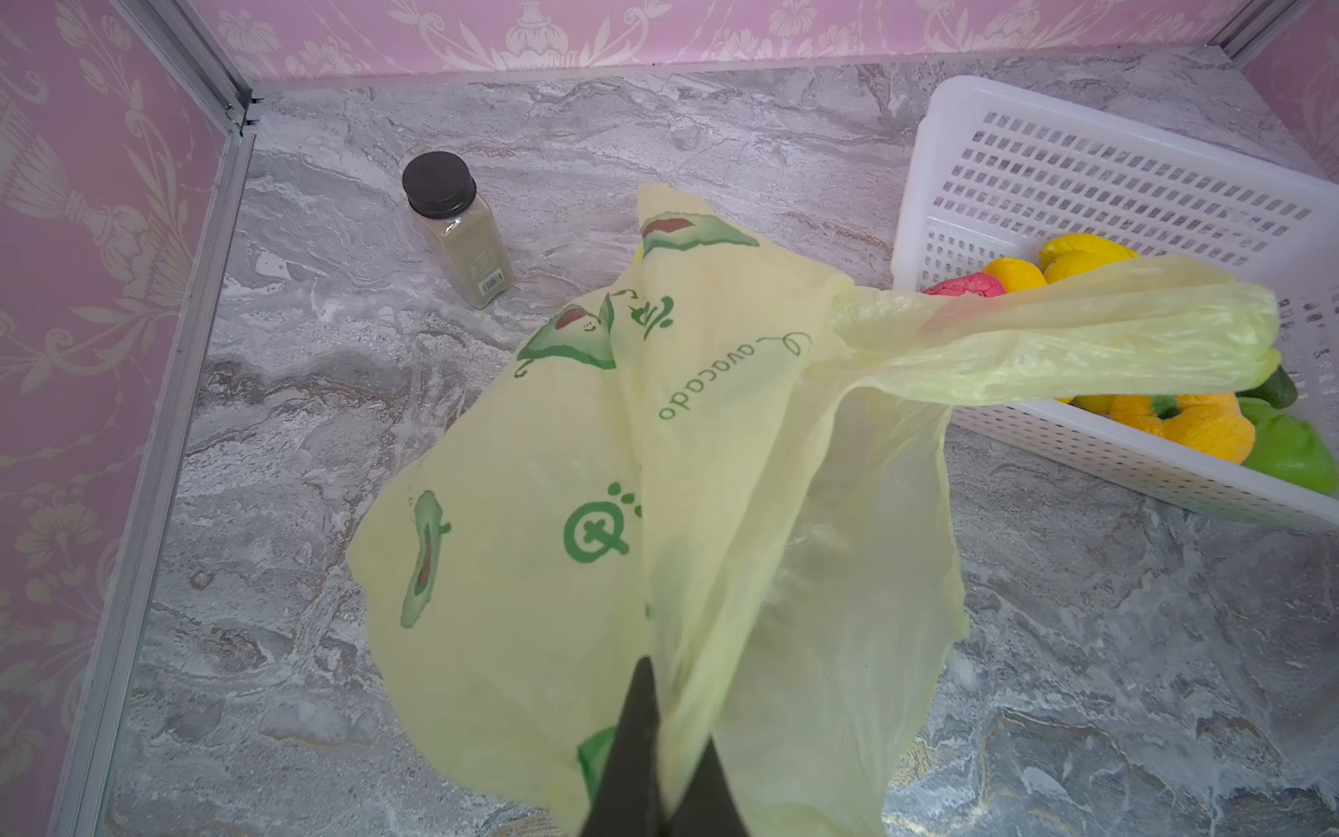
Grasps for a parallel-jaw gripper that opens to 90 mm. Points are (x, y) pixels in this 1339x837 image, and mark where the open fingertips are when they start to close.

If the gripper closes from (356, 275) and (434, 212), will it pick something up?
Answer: No

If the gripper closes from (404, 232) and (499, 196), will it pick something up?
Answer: Yes

